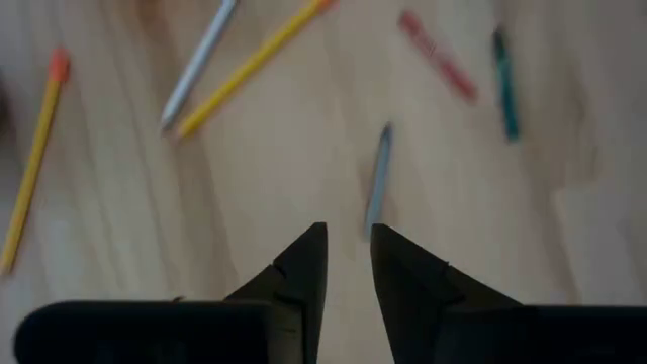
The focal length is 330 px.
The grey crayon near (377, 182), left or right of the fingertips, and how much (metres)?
My estimate is 0.029 metres right.
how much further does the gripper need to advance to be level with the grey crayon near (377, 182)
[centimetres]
14.2 centimetres ahead.
